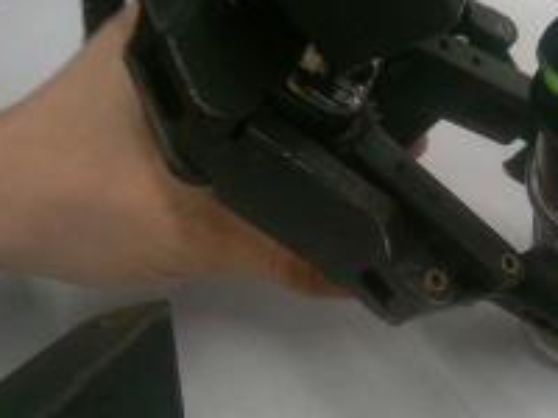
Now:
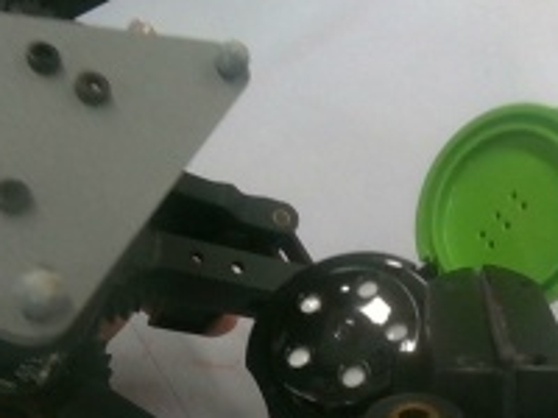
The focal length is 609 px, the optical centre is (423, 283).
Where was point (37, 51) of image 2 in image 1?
out of view
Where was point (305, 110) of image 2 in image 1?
out of view
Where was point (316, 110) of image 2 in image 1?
out of view
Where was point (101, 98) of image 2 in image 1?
out of view
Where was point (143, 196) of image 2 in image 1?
out of view
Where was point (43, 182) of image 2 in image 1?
out of view
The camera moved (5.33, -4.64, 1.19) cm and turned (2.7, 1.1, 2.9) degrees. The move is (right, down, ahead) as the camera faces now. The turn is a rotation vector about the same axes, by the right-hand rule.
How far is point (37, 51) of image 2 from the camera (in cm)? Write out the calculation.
In image 1: out of view, so can't triangulate
Depth by eye ~ 6.8 cm
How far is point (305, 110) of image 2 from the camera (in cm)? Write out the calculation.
In image 1: out of view, so can't triangulate
Depth by eye ~ 31.6 cm
